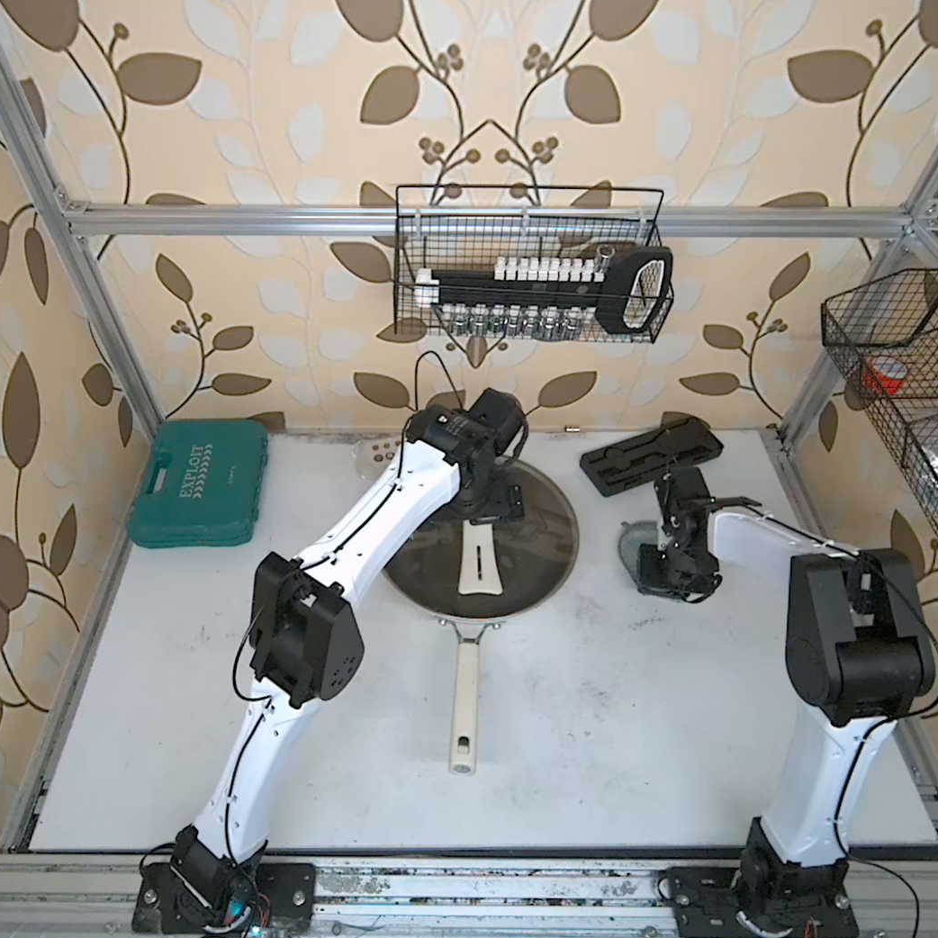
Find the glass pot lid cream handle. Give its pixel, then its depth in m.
(469, 572), 0.871 m
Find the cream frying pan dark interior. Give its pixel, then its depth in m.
(470, 615), 0.876 m
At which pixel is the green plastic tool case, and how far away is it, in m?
(207, 479), 1.092 m
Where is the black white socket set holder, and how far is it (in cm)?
(520, 298), 87.2 cm
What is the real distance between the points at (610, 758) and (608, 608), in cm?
22.3
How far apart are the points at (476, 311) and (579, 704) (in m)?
0.55
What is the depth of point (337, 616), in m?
0.55
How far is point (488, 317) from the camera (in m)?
0.88
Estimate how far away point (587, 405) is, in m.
1.22
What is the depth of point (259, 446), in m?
1.15
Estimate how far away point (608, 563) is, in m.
1.04
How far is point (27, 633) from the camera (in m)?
0.89
